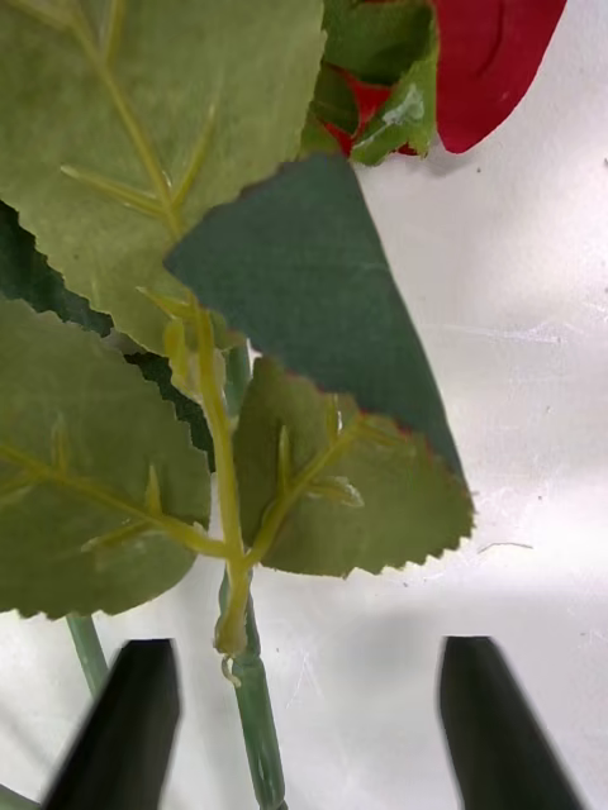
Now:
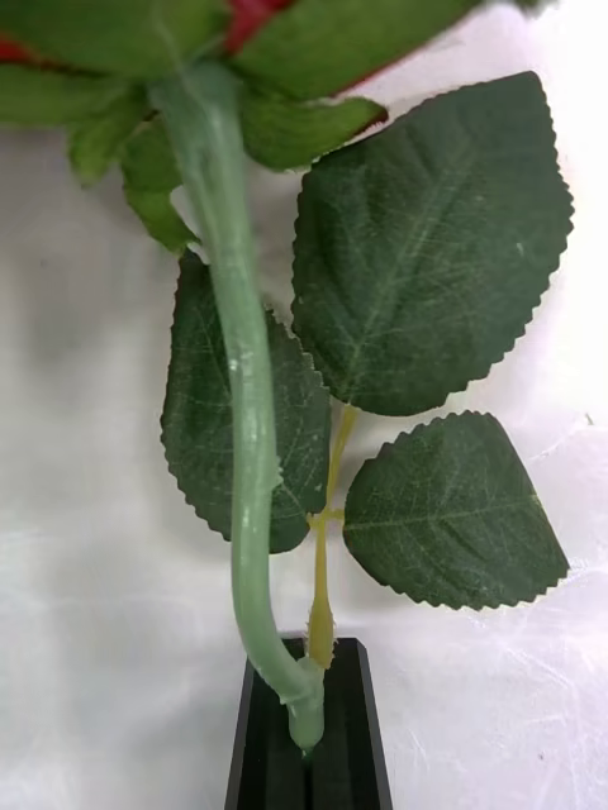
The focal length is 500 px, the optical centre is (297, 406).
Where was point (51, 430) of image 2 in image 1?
out of view
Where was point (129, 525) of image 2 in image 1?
out of view
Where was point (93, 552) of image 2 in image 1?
out of view
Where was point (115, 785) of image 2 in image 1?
out of view
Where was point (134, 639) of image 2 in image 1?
out of view
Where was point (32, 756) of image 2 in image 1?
out of view
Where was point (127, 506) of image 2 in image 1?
out of view
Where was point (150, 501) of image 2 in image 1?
out of view
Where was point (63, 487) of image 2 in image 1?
out of view
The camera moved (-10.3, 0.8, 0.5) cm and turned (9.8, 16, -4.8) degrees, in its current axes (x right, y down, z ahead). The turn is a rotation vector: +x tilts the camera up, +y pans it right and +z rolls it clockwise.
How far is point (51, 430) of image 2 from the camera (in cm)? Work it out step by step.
Same point in image 1: out of view, so can't triangulate
Estimated depth ≈ 9.3 cm
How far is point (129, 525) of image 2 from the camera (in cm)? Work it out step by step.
Same point in image 1: out of view, so can't triangulate
Estimated depth ≈ 9.6 cm
